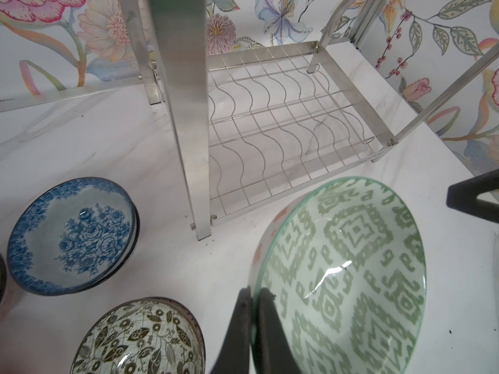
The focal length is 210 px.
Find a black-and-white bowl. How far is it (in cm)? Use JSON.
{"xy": [143, 337], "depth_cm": 23.0}
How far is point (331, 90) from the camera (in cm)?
51.6
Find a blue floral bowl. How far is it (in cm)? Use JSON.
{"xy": [68, 236], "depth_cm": 25.3}
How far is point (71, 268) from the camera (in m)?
0.237
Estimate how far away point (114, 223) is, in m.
0.267
